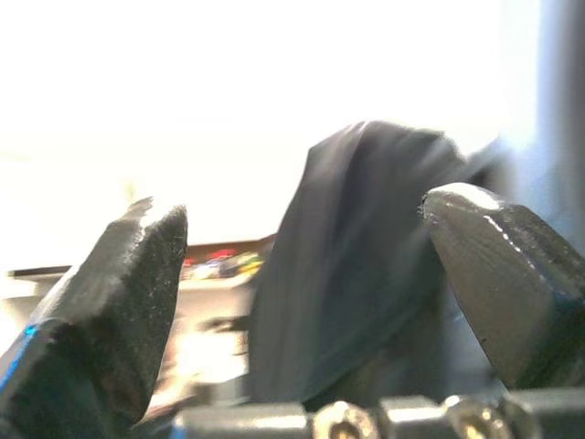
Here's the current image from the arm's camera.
Which is closer to the camera if you compare point [435, 230] and point [146, 219]?
Point [146, 219].
Depth check: which is nearer the camera, point [514, 251] or point [181, 244]?
Point [514, 251].
From where this photo was taken, how far away is point [145, 328]?
67 mm.
Tell me the distance from the viewpoint to point [170, 225].
80 mm.
